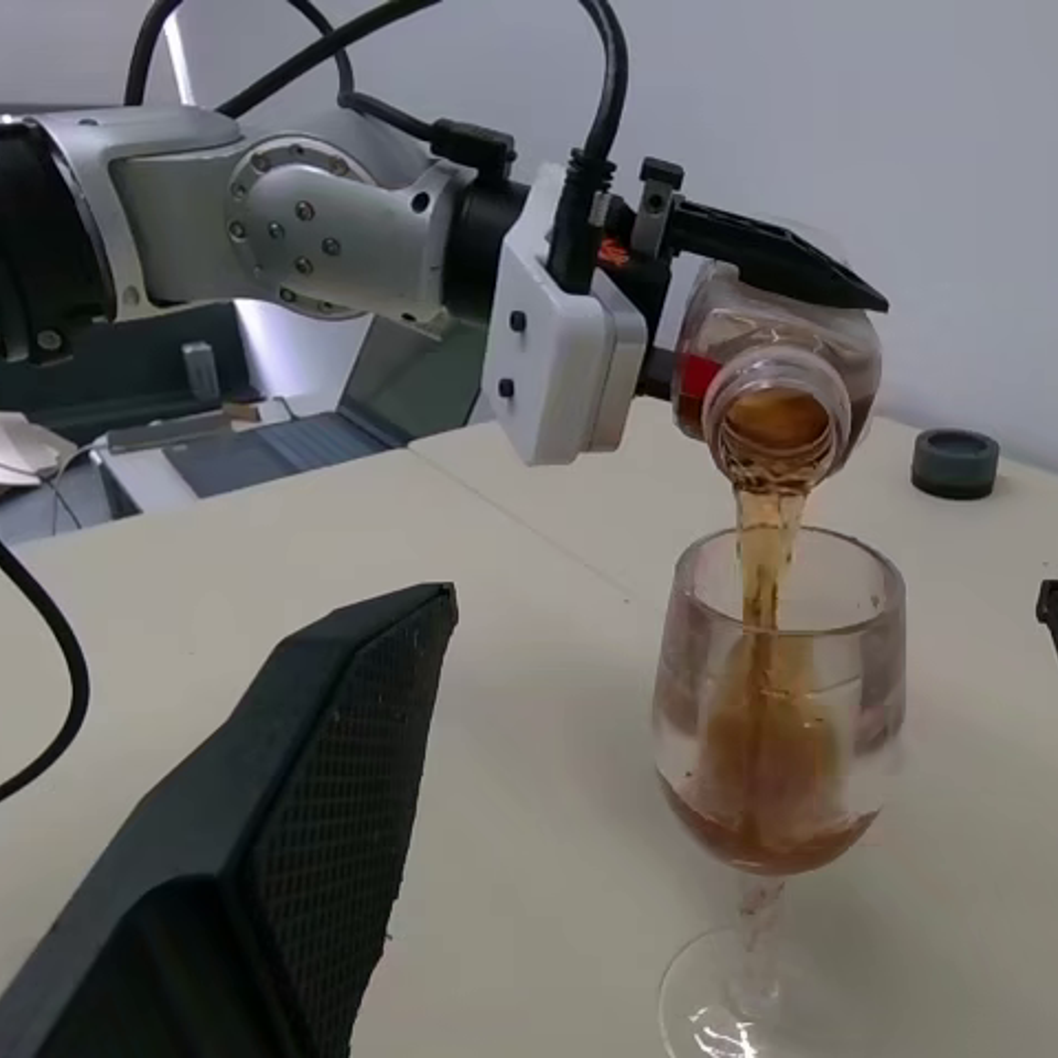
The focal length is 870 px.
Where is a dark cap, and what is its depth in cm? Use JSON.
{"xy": [955, 461], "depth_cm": 62.9}
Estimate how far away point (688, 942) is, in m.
0.31
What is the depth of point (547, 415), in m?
0.22
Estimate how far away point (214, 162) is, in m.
0.25
